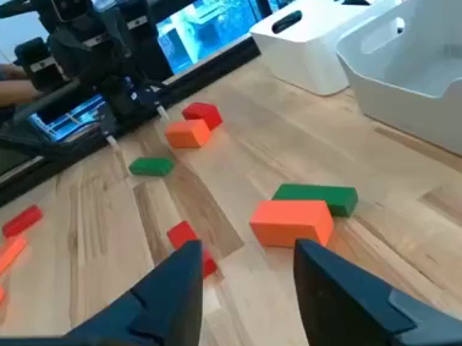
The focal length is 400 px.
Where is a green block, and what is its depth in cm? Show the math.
Pixel: (339, 197)
Opposite edges: (273, 197), (356, 202)
Size in pixels = √((356 - 273)² + (202 - 197)²) = 83 px
True size ≈ 7.7 cm
Distance from the camera = focal length · true size / size in pixels = 400 · 7.7 / 83 = 37.1 cm
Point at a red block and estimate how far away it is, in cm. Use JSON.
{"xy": [29, 217], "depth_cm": 61.7}
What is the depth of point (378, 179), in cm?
35.9
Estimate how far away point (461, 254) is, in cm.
26.6
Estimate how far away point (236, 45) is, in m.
0.81
